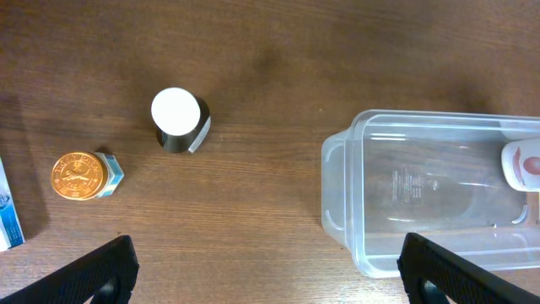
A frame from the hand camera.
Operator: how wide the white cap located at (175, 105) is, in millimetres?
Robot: around 31 mm
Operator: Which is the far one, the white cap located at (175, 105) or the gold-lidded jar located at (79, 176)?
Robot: the gold-lidded jar
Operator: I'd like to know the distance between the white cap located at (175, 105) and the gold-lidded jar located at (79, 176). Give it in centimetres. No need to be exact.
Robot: around 11 cm
